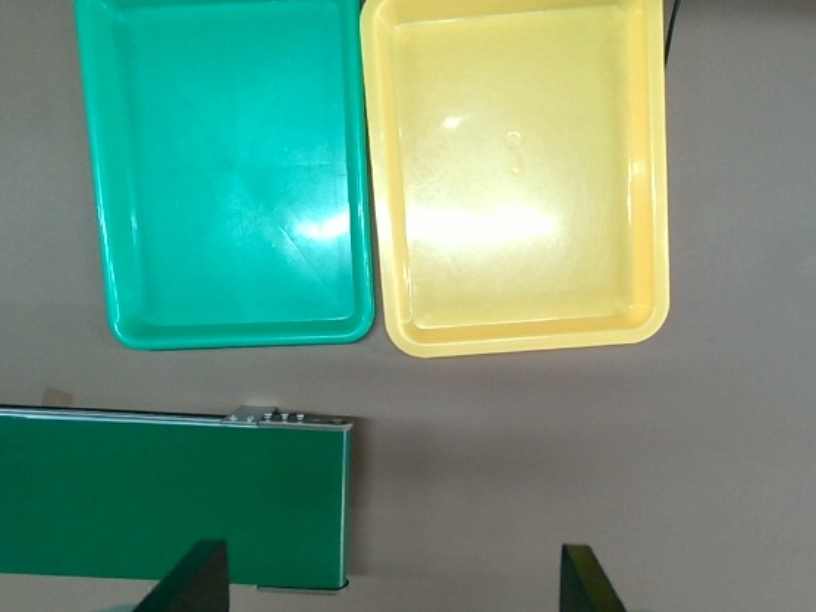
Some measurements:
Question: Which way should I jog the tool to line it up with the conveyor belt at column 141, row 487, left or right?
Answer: left

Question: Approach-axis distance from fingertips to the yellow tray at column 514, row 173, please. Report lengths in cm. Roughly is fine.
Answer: 40 cm

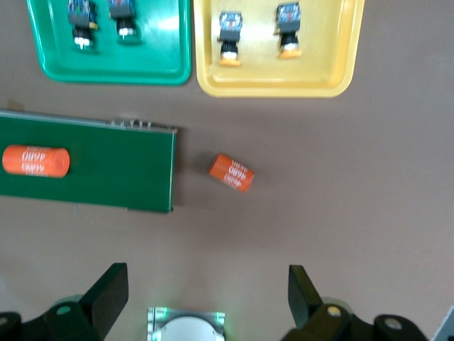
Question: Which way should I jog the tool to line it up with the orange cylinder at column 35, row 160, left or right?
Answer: left

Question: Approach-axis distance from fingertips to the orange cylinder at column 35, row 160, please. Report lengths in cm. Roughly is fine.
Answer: 28 cm

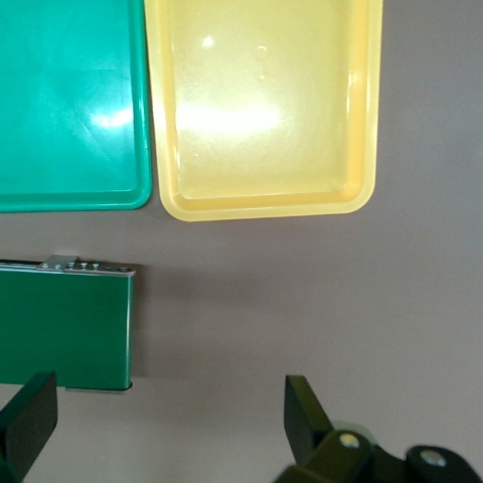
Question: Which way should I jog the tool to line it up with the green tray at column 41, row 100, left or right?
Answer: left

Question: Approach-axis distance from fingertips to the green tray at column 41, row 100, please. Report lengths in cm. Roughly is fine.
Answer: 34 cm

